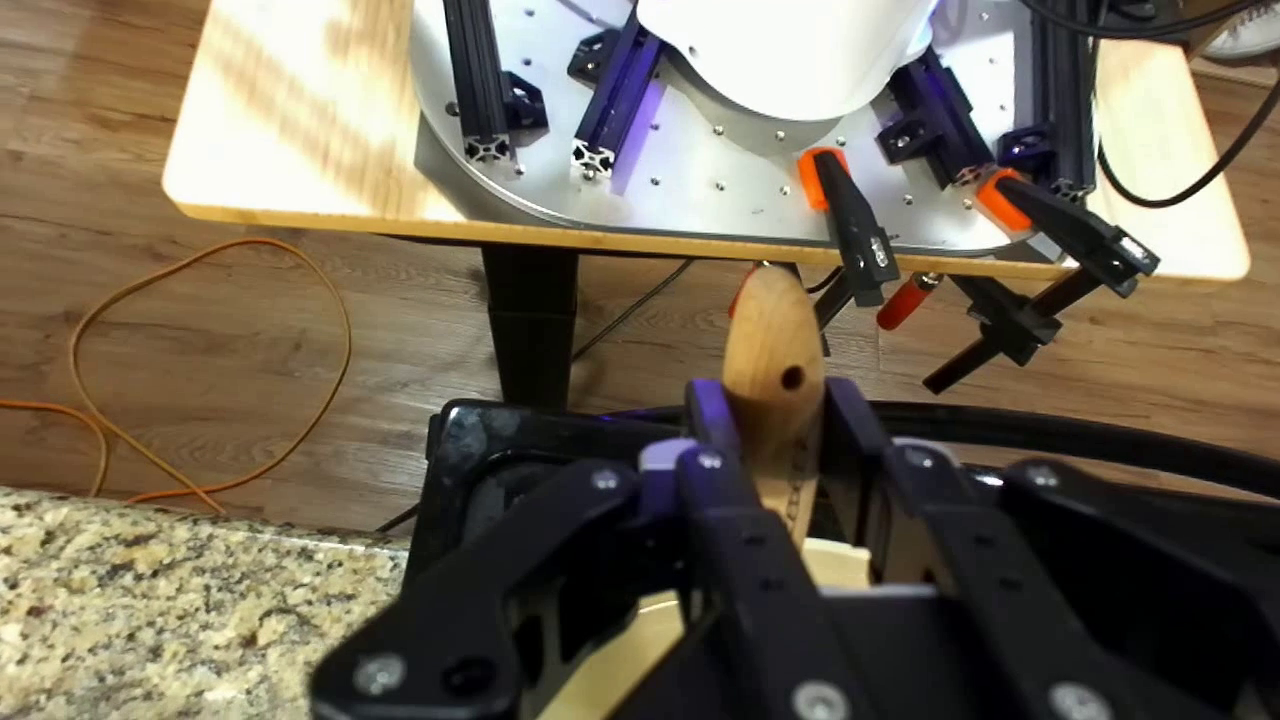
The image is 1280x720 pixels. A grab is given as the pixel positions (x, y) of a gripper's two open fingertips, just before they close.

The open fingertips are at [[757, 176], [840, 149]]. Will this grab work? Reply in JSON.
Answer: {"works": false, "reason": "slips"}

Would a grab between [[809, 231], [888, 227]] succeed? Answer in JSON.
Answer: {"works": true}

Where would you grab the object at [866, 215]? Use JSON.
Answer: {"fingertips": [[805, 253], [888, 220]]}

